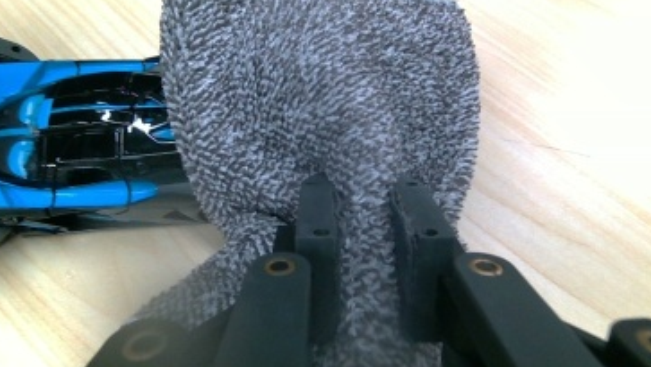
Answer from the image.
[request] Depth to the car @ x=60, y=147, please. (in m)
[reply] Maybe 0.128 m.
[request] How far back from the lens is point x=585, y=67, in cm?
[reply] 19.1 cm or so.
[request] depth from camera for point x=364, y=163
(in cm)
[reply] Approximately 9.8 cm.
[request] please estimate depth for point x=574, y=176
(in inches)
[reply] Its depth is about 6.6 in.
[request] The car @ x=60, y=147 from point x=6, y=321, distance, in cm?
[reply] It comes to 6.6 cm.
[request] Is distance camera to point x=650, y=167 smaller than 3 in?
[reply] Nope.
